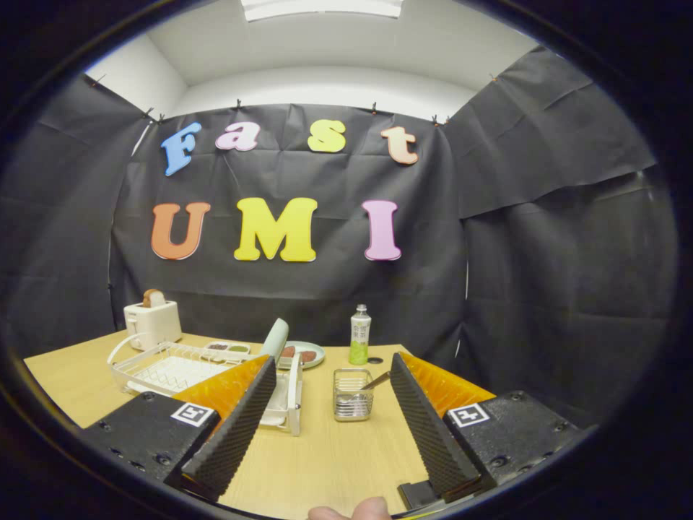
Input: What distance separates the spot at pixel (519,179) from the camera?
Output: Roughly 66 cm.
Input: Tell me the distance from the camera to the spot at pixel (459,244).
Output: Roughly 104 cm.
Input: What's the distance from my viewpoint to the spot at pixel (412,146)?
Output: Roughly 108 cm.
